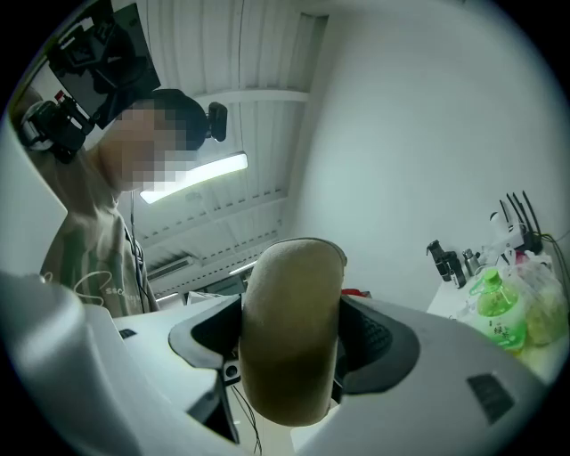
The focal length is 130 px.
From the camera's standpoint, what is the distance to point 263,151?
1.672 m

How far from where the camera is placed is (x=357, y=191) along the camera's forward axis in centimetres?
113.4

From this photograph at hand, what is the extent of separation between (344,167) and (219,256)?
12.308ft

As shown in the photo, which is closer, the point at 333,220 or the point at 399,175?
the point at 399,175

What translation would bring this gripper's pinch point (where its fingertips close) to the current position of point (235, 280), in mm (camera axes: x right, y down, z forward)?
(-2031, 1907, 4809)

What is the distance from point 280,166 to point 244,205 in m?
0.943

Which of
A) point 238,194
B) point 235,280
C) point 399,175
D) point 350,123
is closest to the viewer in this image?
point 399,175

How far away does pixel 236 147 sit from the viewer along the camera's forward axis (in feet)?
4.753

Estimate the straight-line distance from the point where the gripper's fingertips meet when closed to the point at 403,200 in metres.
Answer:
1.101

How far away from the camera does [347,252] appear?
156.8 centimetres

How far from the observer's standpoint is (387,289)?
1.149 m

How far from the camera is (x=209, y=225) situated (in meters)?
2.243

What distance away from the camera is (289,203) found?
8.471 ft

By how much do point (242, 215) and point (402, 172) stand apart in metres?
2.590

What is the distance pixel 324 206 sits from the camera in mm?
1663

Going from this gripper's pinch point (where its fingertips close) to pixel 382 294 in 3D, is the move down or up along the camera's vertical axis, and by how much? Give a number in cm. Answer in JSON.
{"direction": "down", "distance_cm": 66.4}

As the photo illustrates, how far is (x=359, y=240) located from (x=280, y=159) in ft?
5.206

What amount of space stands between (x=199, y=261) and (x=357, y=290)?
3705 millimetres

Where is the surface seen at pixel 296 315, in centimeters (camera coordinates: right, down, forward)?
(0.5, 4.8, 6.8)

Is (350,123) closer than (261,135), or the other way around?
(350,123)

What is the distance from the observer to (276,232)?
4056 millimetres

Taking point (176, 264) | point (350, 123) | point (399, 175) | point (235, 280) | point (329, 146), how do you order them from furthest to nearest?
1. point (235, 280)
2. point (176, 264)
3. point (329, 146)
4. point (350, 123)
5. point (399, 175)

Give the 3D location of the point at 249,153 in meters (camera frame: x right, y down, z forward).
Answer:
(-0.499, -1.023, 1.609)

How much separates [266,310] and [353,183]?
132.6cm

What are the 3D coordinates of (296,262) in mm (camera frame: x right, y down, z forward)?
(6, 20, 82)

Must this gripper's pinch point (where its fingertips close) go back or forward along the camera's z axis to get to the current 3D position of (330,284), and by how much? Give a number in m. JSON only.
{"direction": "back", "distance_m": 0.026}

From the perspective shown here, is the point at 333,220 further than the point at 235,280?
No
